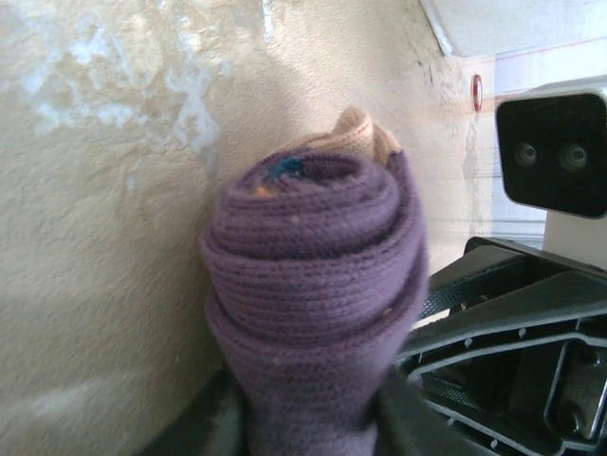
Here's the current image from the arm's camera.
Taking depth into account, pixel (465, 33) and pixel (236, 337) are 267 mm apart.
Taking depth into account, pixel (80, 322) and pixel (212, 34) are 70 mm apart.
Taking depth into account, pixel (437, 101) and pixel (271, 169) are 235 mm apart.
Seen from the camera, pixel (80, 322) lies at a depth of 65 mm.
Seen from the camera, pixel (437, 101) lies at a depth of 272 mm.
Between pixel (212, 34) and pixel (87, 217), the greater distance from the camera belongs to pixel (212, 34).
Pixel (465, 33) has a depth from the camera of 248 mm.
